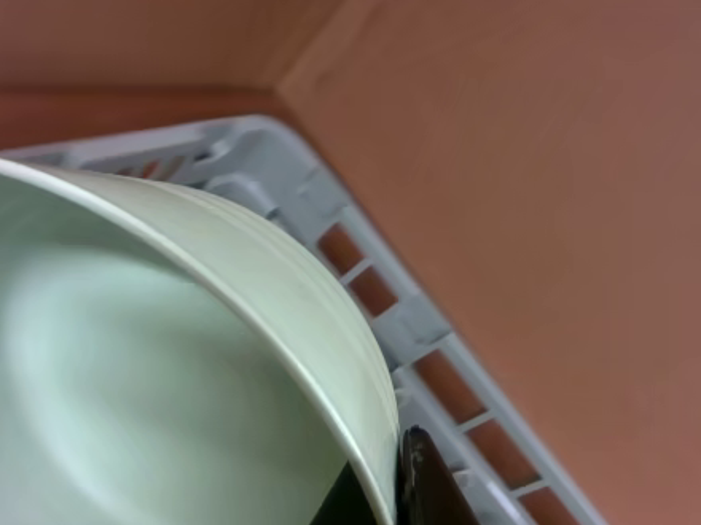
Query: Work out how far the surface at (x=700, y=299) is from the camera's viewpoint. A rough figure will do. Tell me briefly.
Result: Roughly 0.33 m from the viewpoint.
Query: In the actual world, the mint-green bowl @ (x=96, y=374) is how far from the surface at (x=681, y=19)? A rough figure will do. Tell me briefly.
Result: My estimate is 0.35 m.
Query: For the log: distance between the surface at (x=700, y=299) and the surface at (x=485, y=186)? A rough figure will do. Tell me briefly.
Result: That's roughly 0.17 m.
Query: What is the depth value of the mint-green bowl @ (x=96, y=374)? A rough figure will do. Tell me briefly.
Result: About 0.15 m from the camera.
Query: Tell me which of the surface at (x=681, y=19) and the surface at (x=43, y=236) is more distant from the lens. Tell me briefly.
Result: The surface at (x=681, y=19).
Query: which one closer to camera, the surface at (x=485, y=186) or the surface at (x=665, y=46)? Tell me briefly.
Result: That would be the surface at (x=665, y=46).
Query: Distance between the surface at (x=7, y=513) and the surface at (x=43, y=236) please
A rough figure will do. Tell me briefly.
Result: Best guess: 0.07 m.
